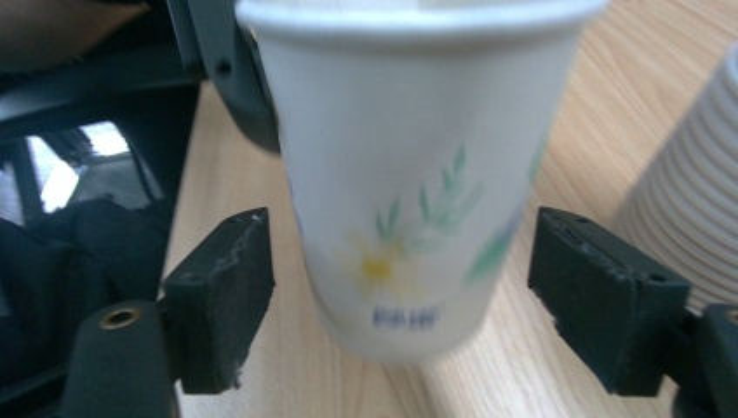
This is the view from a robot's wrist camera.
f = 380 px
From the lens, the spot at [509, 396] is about 15.0 centimeters away.
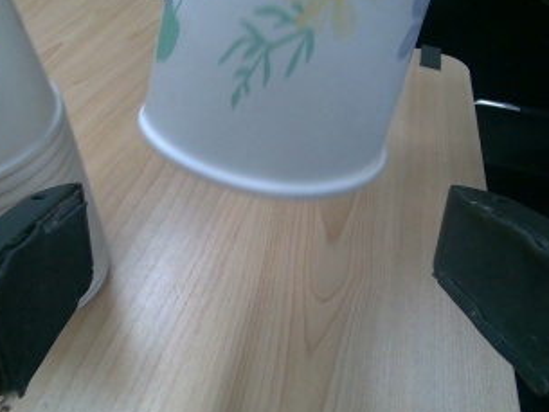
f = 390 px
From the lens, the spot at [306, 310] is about 21.0 centimeters away.
